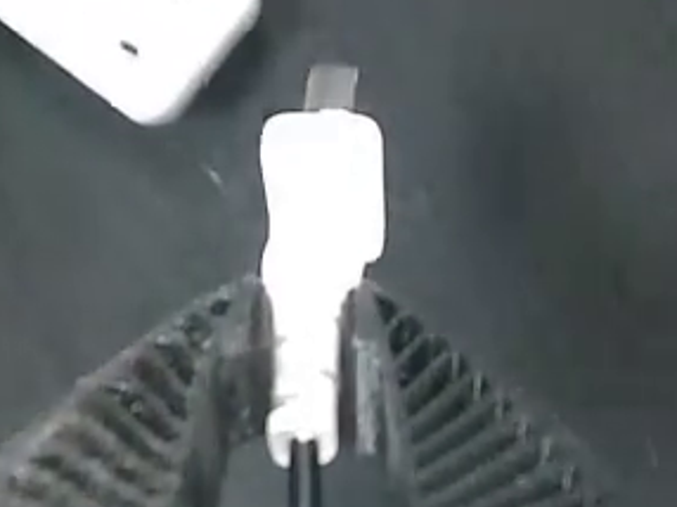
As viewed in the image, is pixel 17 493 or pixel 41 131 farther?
pixel 41 131

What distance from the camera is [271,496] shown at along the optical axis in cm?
19.3

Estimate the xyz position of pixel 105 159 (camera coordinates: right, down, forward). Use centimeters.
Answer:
(-4.0, -1.6, 18.6)

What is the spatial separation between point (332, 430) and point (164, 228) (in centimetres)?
7.4

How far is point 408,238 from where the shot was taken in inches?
7.45

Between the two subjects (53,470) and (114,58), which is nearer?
(53,470)

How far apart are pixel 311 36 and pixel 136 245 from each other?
47mm

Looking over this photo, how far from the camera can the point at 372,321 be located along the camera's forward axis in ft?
0.394

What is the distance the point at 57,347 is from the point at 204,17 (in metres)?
0.065

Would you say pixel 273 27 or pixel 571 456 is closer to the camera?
pixel 571 456

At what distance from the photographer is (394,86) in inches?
7.33

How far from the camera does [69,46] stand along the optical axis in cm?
16.4

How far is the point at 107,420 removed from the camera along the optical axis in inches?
4.06

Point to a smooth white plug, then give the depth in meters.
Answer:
(323, 197), 0.121 meters

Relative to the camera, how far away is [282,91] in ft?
0.609

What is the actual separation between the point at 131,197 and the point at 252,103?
0.027 metres

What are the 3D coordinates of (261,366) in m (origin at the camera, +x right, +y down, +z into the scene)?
(-0.009, 0.012, 0.121)

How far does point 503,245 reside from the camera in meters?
0.190
